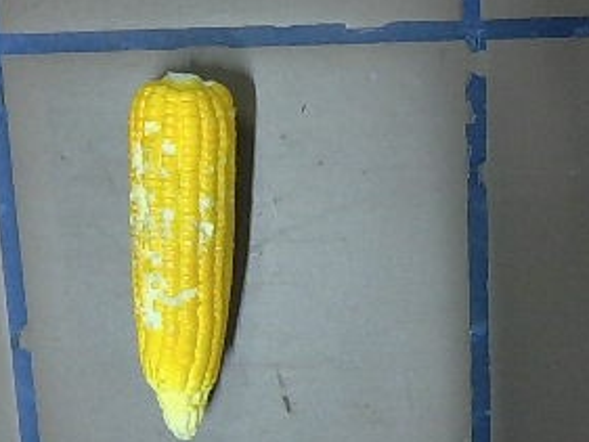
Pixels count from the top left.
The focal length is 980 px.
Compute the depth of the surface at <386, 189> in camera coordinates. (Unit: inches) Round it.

19 inches

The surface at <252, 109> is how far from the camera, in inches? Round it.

19 inches

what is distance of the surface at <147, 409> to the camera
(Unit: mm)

533 millimeters

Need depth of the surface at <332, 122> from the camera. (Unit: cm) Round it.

48 centimeters

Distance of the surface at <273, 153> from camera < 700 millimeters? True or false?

true

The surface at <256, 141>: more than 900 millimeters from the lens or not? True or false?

false

